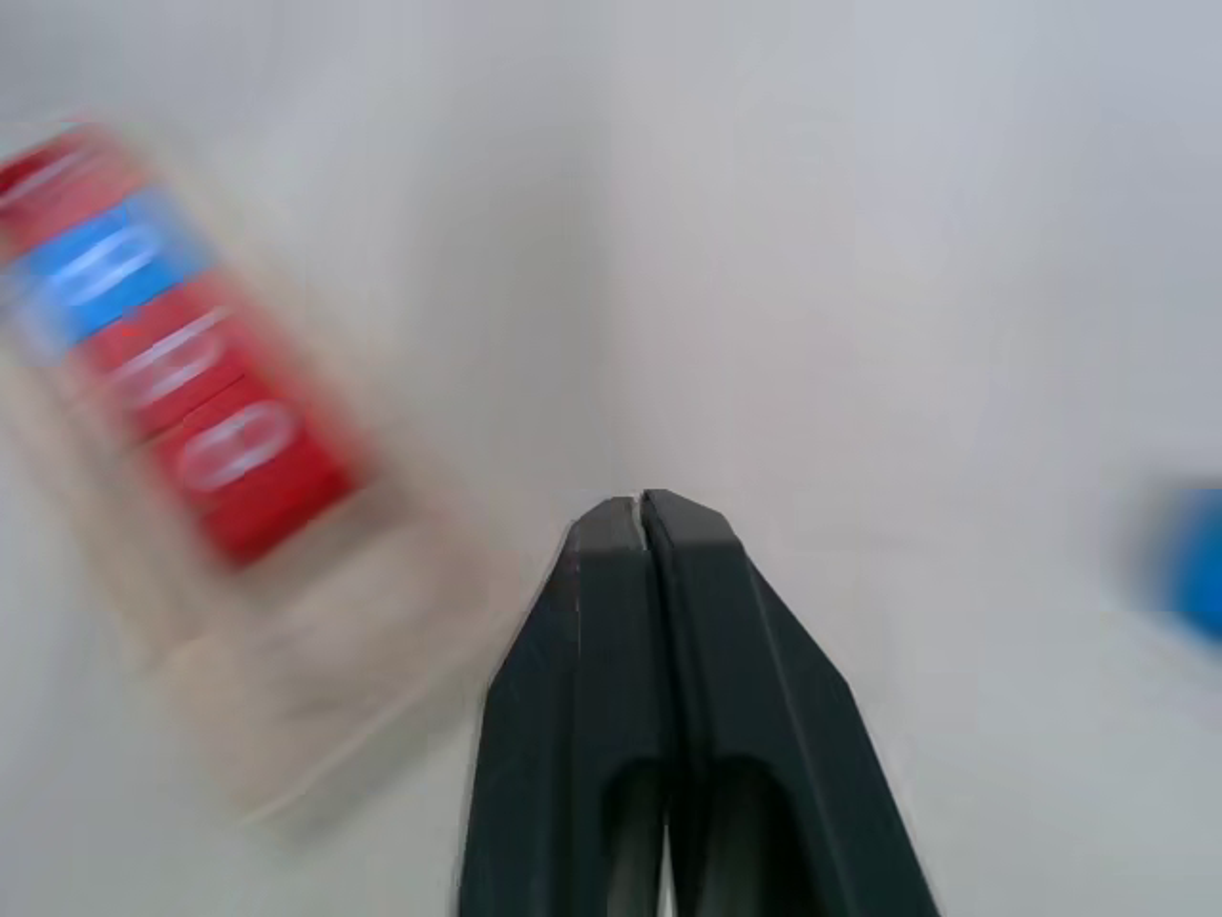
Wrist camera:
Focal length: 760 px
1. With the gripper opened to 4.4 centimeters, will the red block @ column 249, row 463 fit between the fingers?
yes
